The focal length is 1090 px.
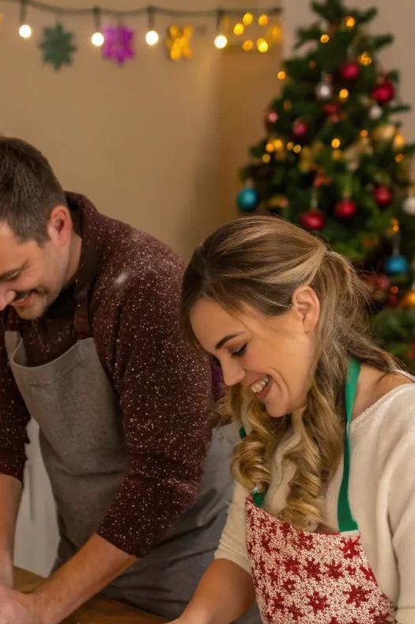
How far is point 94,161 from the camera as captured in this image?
4210mm

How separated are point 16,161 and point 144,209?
2694 mm

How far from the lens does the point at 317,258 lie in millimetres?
1414

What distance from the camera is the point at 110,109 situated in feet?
13.9

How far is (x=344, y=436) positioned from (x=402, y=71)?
285cm

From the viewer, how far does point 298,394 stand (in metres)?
1.42

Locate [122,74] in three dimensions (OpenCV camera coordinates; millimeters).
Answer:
(-330, -905, 4271)

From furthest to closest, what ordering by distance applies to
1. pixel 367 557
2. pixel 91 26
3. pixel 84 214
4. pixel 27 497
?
pixel 91 26 → pixel 27 497 → pixel 84 214 → pixel 367 557

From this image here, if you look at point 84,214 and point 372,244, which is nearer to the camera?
point 84,214

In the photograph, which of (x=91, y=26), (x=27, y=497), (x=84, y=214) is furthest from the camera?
(x=91, y=26)

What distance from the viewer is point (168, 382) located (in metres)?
1.75

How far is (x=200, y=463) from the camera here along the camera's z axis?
1744 millimetres

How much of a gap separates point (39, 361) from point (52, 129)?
224 centimetres

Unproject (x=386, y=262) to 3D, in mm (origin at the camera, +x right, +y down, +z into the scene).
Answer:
(581, -157, 3622)

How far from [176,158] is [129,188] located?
0.28 meters

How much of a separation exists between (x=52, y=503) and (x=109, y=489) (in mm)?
1645

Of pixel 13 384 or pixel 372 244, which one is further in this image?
pixel 372 244

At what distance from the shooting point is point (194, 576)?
78.3 inches

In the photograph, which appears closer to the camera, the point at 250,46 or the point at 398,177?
the point at 398,177

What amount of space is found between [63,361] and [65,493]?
0.97 feet

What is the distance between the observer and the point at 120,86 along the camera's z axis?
14.0 feet

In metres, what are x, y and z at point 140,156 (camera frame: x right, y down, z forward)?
(-0.27, -0.61, 4.37)

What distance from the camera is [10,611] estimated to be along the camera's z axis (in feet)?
5.01
